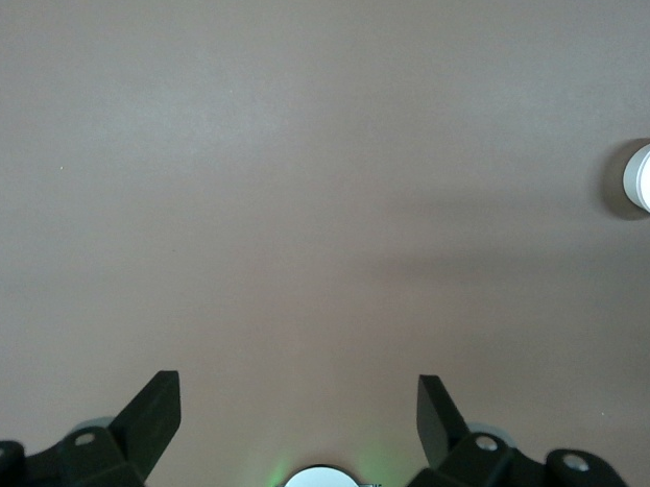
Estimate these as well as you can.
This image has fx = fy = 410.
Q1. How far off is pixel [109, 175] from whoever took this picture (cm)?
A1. about 61.1 cm

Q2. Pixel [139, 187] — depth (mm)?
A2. about 614 mm

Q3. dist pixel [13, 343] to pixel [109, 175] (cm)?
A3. about 34.1 cm

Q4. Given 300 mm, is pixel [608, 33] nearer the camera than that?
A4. no

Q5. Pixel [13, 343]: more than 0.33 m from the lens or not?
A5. yes

